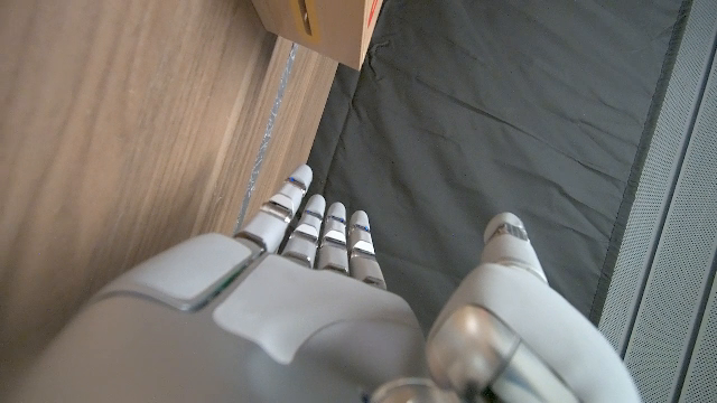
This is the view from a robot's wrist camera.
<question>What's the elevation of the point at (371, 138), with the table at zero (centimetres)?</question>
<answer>11.7</answer>
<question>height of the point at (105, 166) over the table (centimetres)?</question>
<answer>0.0</answer>
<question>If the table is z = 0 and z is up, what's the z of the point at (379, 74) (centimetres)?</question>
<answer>9.1</answer>
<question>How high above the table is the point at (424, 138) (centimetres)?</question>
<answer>23.4</answer>
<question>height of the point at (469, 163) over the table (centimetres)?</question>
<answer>35.3</answer>
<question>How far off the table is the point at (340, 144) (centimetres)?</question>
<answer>5.6</answer>
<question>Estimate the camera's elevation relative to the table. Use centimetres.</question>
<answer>11.2</answer>
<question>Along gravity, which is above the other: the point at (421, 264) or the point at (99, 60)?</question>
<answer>point at (421, 264)</answer>
